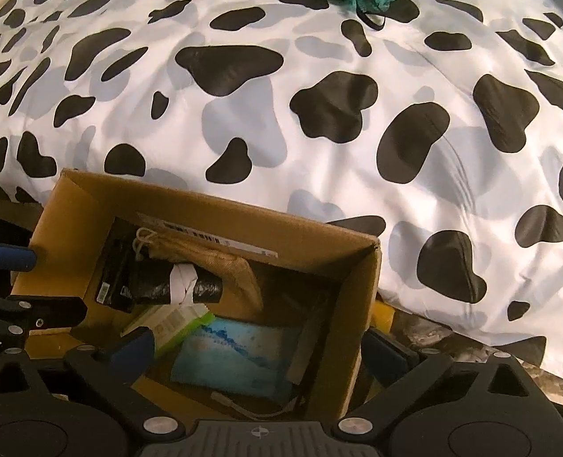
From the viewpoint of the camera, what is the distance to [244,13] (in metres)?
0.32

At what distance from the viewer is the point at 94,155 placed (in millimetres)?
284

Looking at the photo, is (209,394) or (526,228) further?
(209,394)

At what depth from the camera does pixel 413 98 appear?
248 mm

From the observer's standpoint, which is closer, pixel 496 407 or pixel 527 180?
pixel 496 407

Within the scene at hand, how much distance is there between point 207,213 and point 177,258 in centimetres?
11.2

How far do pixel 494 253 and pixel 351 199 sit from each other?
0.408 ft

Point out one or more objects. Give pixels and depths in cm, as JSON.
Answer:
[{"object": "bed", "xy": [264, 99], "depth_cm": 26.4}]

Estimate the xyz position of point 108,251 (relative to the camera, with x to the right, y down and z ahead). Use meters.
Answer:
(-0.177, 0.021, 0.308)

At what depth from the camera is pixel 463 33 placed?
26.9 cm

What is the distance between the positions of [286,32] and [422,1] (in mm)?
187

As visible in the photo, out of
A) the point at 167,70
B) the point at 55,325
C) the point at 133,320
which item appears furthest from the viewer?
the point at 133,320

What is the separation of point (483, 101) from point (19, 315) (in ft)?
1.18

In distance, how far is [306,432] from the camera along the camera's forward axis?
5.3cm

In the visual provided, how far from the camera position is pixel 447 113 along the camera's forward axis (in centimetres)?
24.1

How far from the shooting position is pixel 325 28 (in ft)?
0.97

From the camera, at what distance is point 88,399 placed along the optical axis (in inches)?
2.43

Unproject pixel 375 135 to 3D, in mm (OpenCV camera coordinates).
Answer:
(72, -72, 243)
